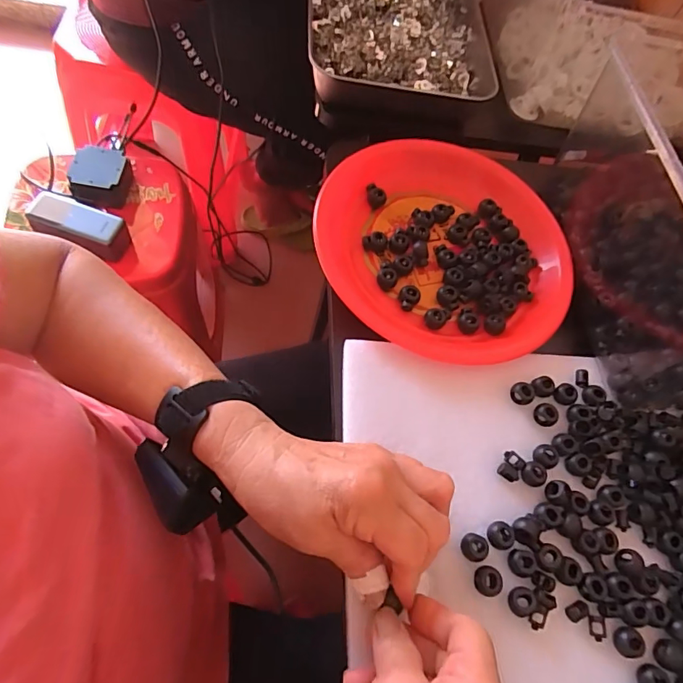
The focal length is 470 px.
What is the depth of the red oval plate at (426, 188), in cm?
42.1
